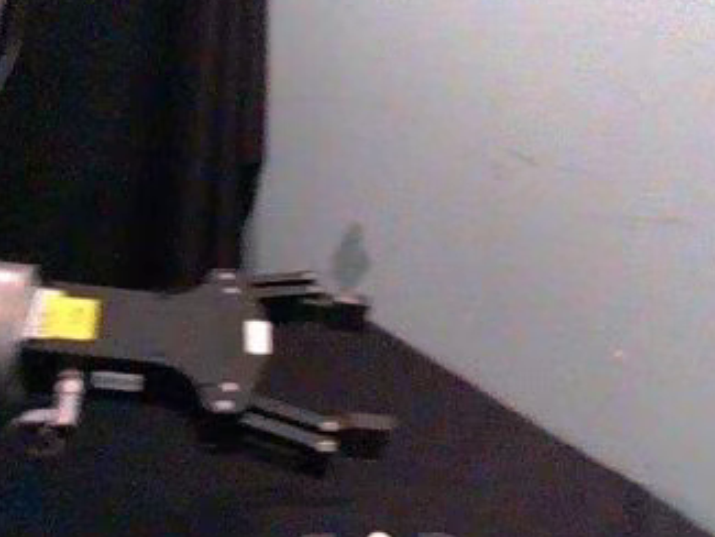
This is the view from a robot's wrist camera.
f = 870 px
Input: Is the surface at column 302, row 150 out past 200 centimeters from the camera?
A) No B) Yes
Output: A
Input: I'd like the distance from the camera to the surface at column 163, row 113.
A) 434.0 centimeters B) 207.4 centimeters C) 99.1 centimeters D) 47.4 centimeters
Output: C
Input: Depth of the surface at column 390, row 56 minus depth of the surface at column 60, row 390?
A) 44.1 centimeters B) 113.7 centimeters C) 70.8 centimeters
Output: A
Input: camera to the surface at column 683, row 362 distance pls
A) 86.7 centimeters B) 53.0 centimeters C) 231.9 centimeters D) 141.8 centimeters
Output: B
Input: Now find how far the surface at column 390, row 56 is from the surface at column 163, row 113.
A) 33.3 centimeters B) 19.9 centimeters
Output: A
